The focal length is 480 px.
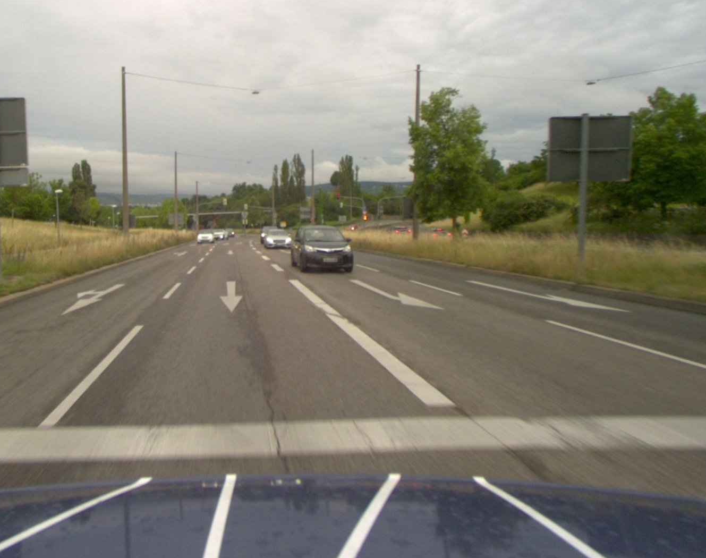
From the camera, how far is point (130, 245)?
2528 cm

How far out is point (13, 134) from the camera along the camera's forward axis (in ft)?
34.5

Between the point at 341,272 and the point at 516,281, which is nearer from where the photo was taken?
the point at 516,281

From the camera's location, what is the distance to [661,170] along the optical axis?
132 ft

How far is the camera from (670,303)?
1172 centimetres

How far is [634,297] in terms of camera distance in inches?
485

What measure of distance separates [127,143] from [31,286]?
791 inches

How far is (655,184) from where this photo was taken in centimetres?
4102

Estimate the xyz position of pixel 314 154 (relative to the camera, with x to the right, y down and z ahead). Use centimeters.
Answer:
(-563, -1645, 6364)

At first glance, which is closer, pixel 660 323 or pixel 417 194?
pixel 660 323

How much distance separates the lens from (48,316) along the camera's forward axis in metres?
8.36

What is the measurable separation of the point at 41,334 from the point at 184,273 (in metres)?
9.77

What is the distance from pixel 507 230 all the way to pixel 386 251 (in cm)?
3522

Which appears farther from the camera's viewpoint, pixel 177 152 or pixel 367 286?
pixel 177 152

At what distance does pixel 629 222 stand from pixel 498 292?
118 ft

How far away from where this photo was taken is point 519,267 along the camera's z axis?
1674cm

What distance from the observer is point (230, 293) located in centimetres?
1153

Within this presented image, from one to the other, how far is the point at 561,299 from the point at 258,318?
7.46 metres

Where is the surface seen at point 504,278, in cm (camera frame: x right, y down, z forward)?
(429, -11, 1649)

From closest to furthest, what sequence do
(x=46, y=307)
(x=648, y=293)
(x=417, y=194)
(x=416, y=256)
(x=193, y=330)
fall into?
(x=193, y=330) < (x=46, y=307) < (x=648, y=293) < (x=416, y=256) < (x=417, y=194)

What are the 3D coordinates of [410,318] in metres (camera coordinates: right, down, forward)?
(0.90, 0.69, 9.43)

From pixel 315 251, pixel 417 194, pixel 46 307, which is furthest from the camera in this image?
pixel 417 194

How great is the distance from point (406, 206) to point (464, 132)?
9500 millimetres
